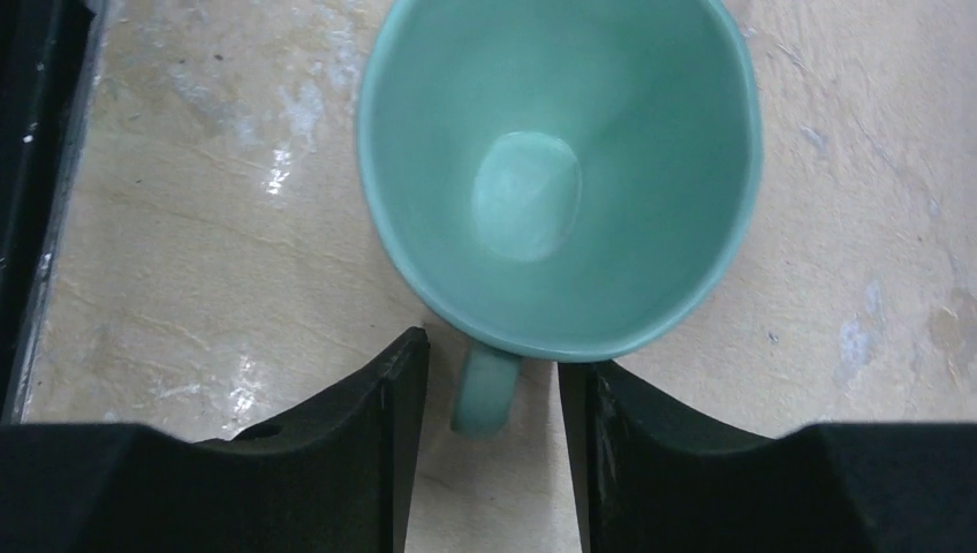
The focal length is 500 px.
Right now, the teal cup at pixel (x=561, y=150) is 6cm from the gripper tips.
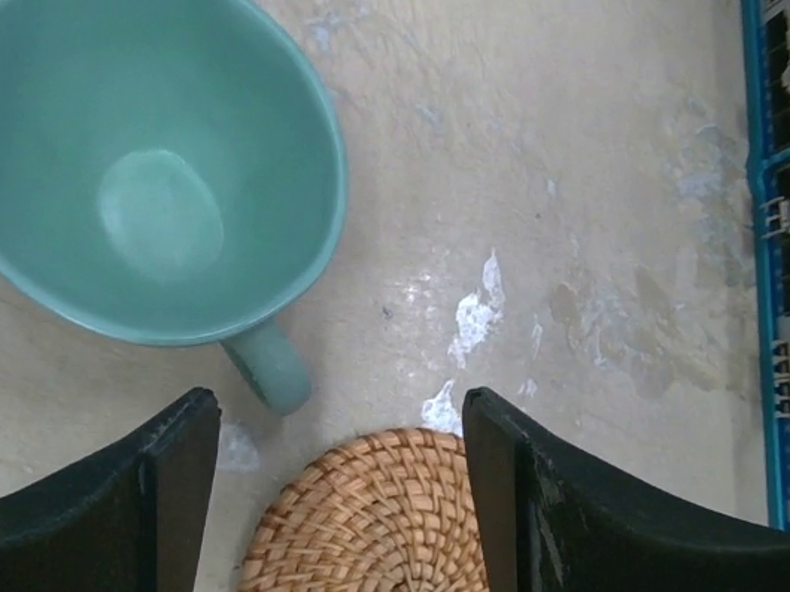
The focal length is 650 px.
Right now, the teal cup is 11cm from the gripper tips.
